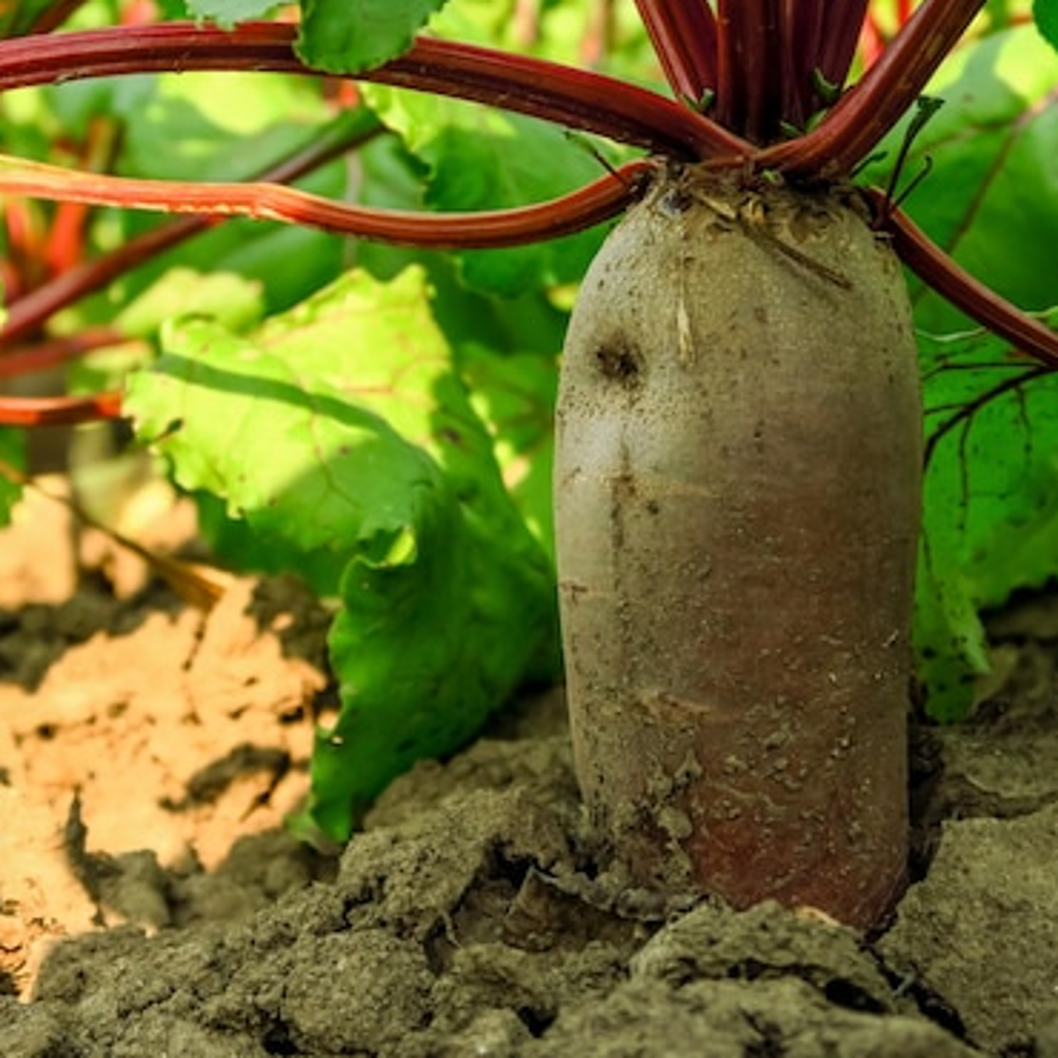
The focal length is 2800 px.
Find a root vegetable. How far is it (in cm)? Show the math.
Position in the image: (744, 547)
Opposite edges: (733, 175), (750, 902)
Size in the image = sqrt((750 - 733)^2 + (902 - 175)^2) = 727 px
Physical size ≈ 11.3 cm
Distance = focal length * physical size / size in the image = 2800 * 11.3 / 727 = 43.5 cm
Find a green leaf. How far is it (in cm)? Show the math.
Position in the image: (373, 510)
Opposite edges: (275, 321), (464, 739)
Size in the image = sqrt((464 - 275)^2 + (739 - 321)^2) = 459 px
Physical size ≈ 8.8 cm
Distance = focal length * physical size / size in the image = 2800 * 8.8 / 459 = 53.7 cm
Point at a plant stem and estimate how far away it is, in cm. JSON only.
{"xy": [275, 201], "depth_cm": 48.1}
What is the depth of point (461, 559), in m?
0.545
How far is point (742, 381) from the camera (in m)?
0.427
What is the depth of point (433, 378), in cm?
58.1
